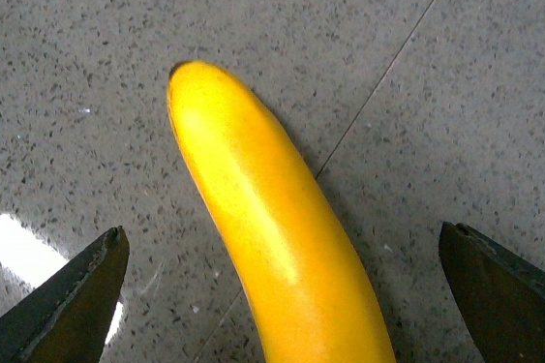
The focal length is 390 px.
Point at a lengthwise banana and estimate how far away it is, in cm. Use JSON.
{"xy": [305, 283], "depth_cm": 10.3}
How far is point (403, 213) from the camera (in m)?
0.147
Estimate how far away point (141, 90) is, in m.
0.160
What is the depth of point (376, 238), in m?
0.145
